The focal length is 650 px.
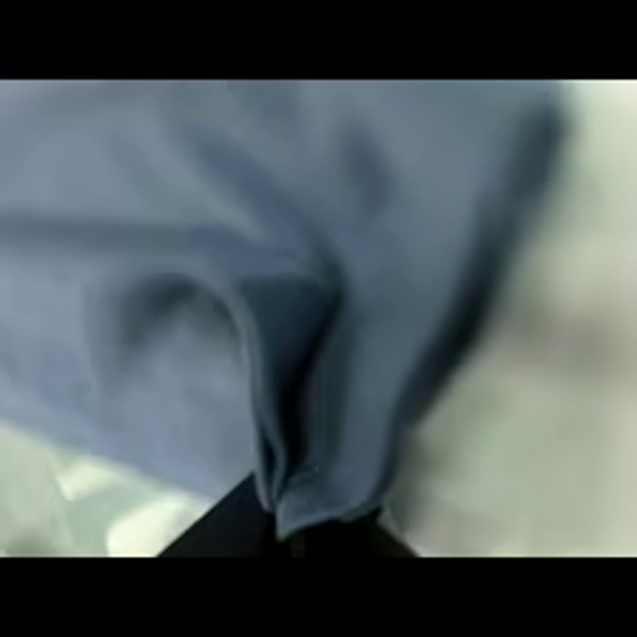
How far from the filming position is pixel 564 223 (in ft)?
0.43

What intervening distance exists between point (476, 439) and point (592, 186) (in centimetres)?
7.7

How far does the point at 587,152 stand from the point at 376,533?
0.09 m

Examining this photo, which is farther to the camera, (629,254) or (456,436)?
(456,436)

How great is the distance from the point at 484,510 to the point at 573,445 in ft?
0.13

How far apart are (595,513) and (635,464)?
0.02 m

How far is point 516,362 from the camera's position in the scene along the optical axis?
15.7 centimetres

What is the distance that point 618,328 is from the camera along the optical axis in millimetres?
136

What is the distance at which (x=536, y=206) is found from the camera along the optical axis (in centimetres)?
13.4

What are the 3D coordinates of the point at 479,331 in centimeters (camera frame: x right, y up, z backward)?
(5.0, 0.6, -16.0)

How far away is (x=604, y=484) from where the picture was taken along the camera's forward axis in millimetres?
160

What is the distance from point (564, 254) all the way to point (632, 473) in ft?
0.19

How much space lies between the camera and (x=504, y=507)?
0.18m

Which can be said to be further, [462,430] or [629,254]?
[462,430]

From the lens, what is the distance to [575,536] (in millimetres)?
174

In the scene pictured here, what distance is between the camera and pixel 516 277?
0.477ft

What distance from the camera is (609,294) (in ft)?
0.44

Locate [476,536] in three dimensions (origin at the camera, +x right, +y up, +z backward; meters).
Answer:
(0.061, -0.055, -0.199)

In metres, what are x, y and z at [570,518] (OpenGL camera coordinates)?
(0.078, -0.044, -0.173)
